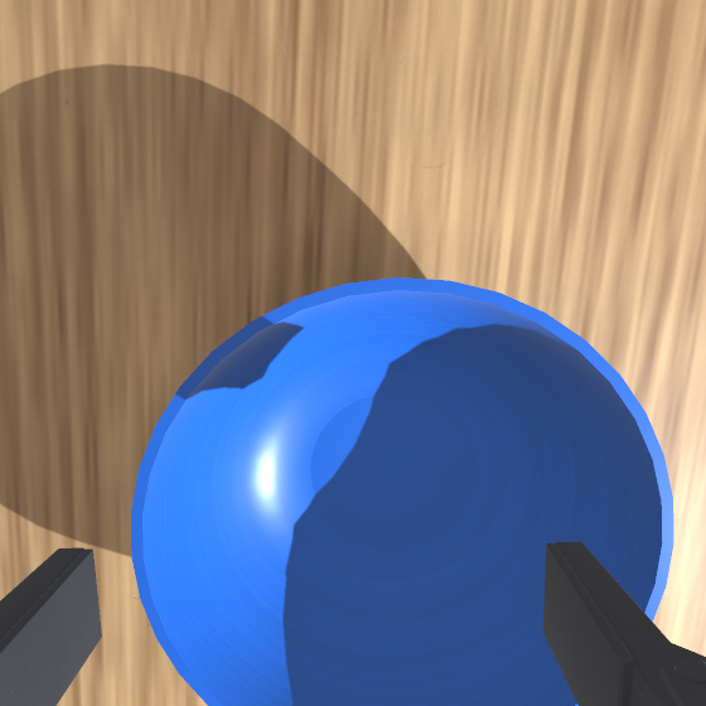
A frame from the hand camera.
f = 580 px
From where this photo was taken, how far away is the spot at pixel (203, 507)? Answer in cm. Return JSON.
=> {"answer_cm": 18.0}
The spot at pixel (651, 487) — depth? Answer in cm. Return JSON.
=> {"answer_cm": 15.1}
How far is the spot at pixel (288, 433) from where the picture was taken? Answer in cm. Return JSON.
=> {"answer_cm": 19.8}
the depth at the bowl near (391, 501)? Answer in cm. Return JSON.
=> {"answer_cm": 20.5}
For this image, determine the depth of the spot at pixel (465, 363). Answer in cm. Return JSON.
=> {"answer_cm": 18.7}
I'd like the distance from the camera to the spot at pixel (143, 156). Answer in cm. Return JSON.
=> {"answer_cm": 18.7}
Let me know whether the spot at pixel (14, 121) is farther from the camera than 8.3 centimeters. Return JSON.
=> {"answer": true}
